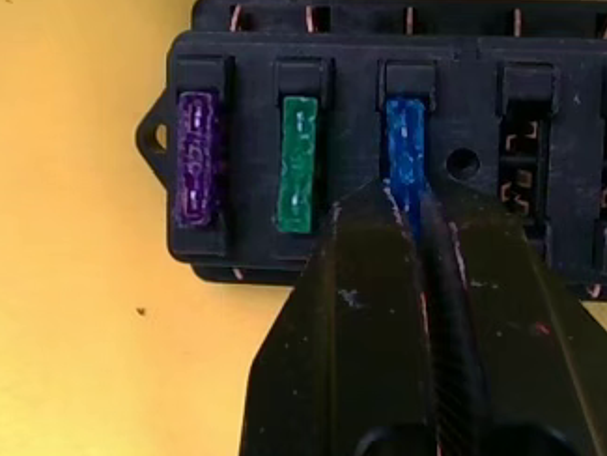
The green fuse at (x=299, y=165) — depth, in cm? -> 11.0 centimeters.
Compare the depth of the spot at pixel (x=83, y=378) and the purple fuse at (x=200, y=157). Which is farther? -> The spot at pixel (x=83, y=378).
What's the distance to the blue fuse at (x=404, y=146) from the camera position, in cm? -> 10.1 centimeters.
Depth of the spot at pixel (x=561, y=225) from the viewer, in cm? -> 11.0 centimeters.
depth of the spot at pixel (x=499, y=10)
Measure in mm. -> 118 millimeters.
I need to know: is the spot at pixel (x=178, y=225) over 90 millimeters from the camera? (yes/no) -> Yes.
